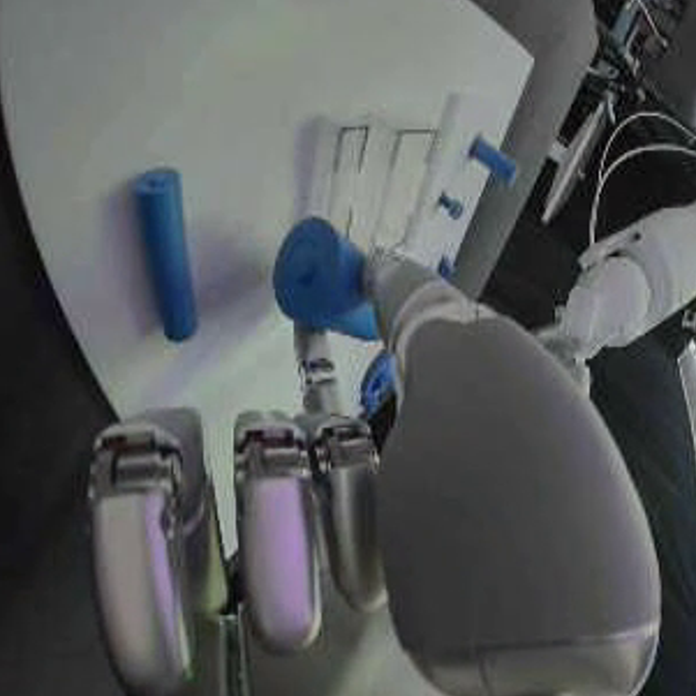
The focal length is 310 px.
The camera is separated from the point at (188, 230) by 4.1 in.
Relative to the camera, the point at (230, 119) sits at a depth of 3.7 in.
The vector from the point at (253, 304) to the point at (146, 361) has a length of 2.2 in.
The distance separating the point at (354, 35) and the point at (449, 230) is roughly 9.0 in.
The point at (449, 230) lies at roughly 12.1 in from the camera.
